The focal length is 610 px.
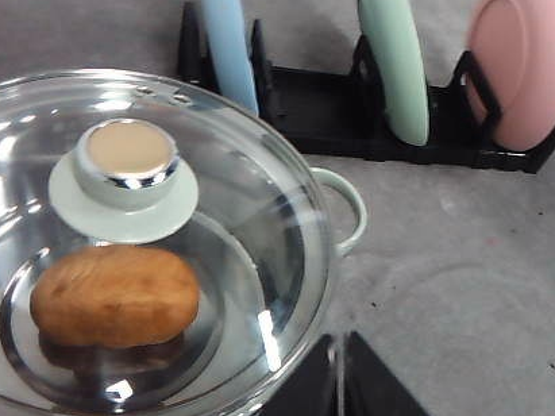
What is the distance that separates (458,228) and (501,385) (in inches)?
6.60

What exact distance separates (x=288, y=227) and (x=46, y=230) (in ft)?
0.536

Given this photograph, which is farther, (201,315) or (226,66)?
(226,66)

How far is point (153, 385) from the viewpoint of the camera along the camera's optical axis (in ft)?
1.331

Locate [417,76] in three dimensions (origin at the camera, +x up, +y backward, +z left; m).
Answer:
(0.119, -0.542, -0.126)

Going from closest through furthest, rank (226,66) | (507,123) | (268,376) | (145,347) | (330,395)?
(330,395) < (268,376) < (145,347) < (226,66) < (507,123)

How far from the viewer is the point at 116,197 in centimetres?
30.1

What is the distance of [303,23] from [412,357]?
0.477 meters

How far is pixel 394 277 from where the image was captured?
1.794 feet

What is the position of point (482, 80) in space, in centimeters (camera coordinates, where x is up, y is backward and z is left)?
(13.9, -64.8, -22.3)

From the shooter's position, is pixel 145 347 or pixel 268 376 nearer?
pixel 268 376

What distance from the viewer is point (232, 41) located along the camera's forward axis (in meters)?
0.489

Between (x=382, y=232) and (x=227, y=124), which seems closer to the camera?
(x=227, y=124)

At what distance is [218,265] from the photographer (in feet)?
1.534

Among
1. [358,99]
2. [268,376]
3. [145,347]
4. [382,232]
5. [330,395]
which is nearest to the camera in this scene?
[330,395]

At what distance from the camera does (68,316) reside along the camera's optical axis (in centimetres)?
36.7

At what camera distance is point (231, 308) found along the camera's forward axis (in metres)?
0.455

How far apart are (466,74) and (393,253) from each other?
10.23 inches

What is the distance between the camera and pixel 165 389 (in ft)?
1.332

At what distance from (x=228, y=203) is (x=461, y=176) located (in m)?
0.317

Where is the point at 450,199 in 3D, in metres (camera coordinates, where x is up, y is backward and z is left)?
(0.009, -0.632, -0.182)

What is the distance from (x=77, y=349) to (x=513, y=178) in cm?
49.5

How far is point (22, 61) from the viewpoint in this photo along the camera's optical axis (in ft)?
2.047
